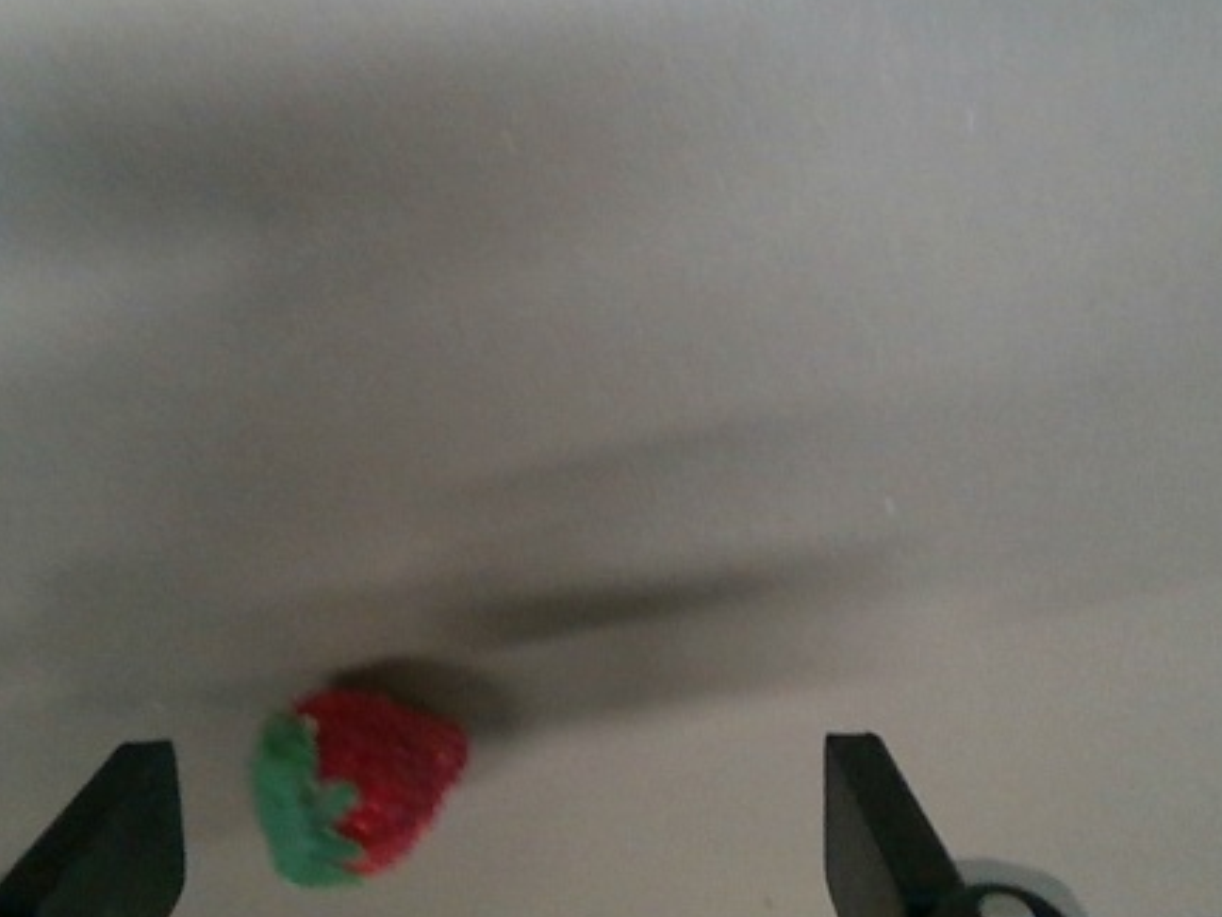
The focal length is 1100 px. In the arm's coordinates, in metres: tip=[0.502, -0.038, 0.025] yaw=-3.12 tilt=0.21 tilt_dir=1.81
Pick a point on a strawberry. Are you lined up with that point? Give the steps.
Strawberry: at (357, 768)
Where the gripper would land: (504, 636)
Offset right in the image ≈ -0.024 m
Offset up in the image ≈ -0.012 m
Image right, in the arm's axes = (cos(yaw), sin(yaw)) = (cos(-3.12), sin(-3.12)) = (-1.000, -0.022)
Image up, in the arm's axes = (-sin(yaw), cos(yaw)) = (0.022, -1.000)
Move = offset right * image right + offset up * image up = -0.024 * (-1.000, -0.022) + (-0.012) * (0.022, -1.000) = (0.024, 0.013) m
Target = tip + move = (0.502, -0.038) + (0.024, 0.013) = (0.526, -0.025) m
Length of the move = sqrt(0.024^2 + 0.013^2) = 0.027 m
Lined up (within 0.02 m)? 0.027 >= 0.02, so no
